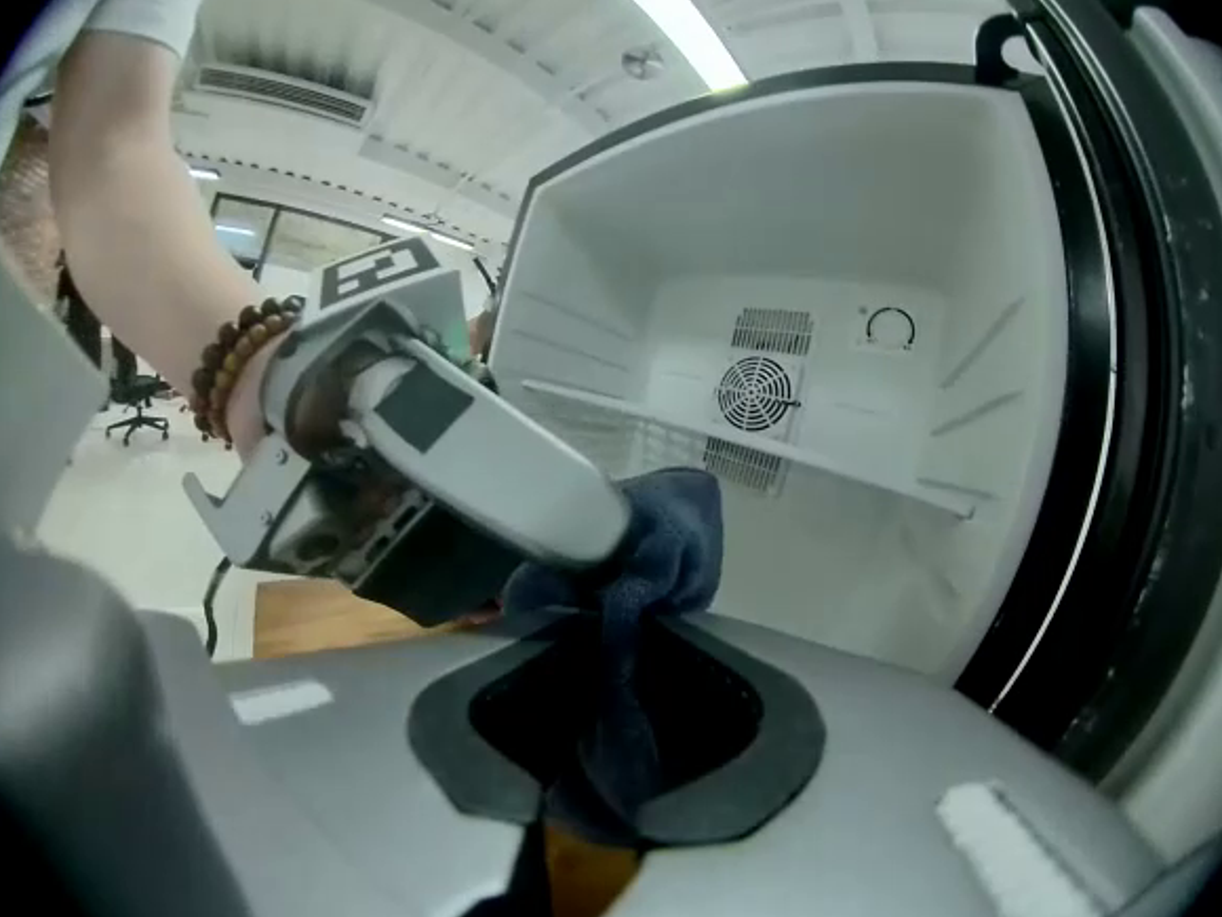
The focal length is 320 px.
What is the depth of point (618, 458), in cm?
44.5
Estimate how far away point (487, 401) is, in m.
0.084
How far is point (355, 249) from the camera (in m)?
2.942
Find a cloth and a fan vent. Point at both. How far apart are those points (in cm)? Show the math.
Cloth: pixel (633, 610), depth: about 9.6 cm
Fan vent: pixel (759, 399), depth: about 31.5 cm
Gap across the image: about 17.1 cm
Depth gap = 31.5 - 9.6 = 21.9 cm
Distance = sqrt(gap across the image^2 + depth gap^2) = sqrt(17.1^2 + 21.9^2) = 27.8 cm
